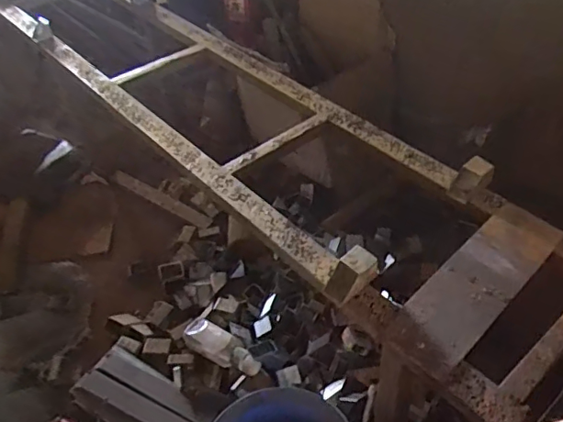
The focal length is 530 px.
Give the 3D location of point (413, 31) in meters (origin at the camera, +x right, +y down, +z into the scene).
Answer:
(0.345, -0.469, 1.374)

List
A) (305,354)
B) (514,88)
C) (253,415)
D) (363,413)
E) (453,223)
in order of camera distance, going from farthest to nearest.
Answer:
1. (453,223)
2. (514,88)
3. (305,354)
4. (363,413)
5. (253,415)

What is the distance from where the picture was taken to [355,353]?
108.4cm

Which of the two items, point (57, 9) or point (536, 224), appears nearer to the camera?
point (536, 224)

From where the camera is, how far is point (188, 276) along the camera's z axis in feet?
4.263

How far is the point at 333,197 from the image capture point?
142.2cm

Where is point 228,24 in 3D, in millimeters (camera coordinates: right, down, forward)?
(-158, -560, 1612)

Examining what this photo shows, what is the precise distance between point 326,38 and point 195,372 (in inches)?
37.83

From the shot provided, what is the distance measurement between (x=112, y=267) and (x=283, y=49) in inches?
30.41

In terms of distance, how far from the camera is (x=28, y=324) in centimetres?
125.4

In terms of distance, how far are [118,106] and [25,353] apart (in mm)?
599

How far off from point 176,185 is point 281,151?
1.993ft

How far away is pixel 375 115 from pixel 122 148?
29.59 inches

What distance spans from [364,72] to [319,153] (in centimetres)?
29.1

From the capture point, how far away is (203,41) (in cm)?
129.5

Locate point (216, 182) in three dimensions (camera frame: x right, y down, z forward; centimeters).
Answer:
(-11.4, -5.1, 95.1)

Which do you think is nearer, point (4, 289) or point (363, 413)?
point (363, 413)

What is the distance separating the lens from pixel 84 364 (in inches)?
46.23

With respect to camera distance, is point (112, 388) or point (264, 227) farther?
point (112, 388)

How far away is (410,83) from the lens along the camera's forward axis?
143.6cm

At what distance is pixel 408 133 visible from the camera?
1489mm

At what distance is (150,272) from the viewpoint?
133.5 cm

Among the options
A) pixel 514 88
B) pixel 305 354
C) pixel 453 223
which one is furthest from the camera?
pixel 453 223
